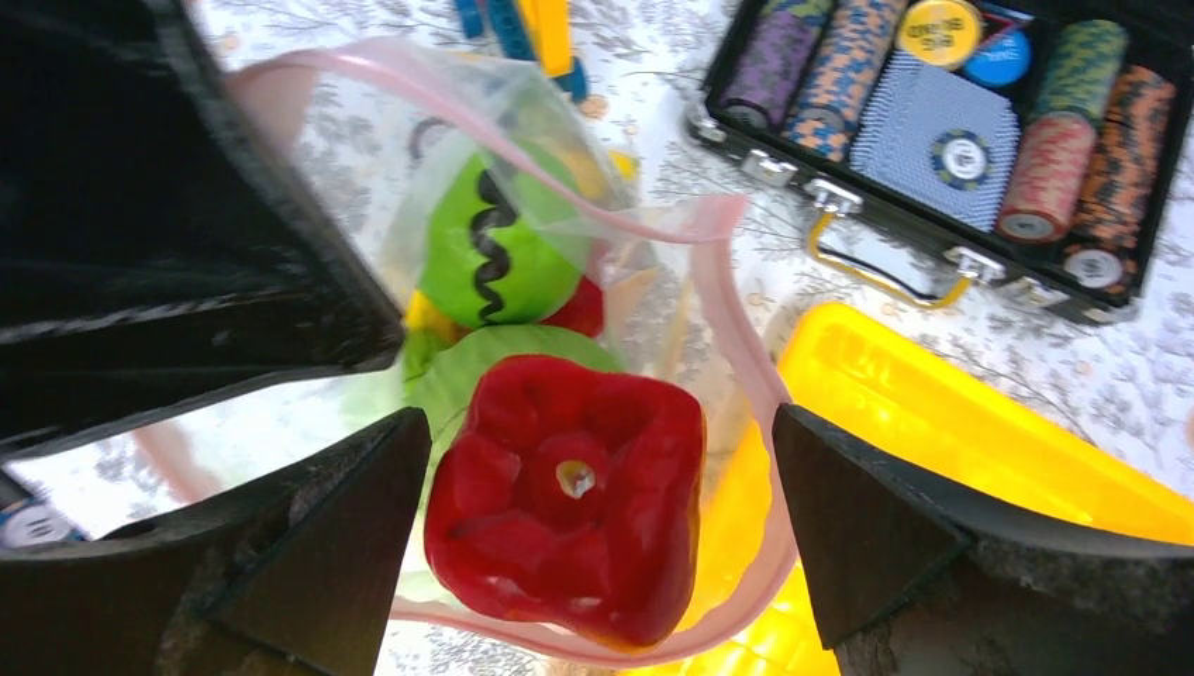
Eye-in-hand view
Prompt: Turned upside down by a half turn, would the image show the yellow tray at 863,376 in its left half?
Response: yes

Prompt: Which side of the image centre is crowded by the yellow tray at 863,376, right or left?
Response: right

